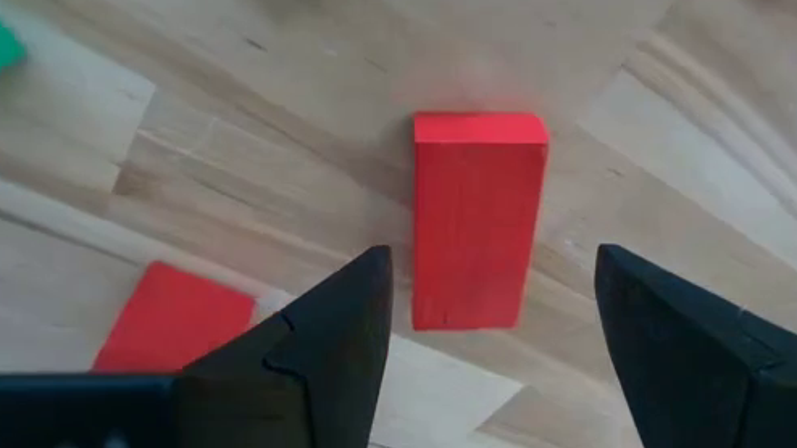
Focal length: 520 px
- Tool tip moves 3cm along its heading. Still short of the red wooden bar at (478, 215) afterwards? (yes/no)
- no
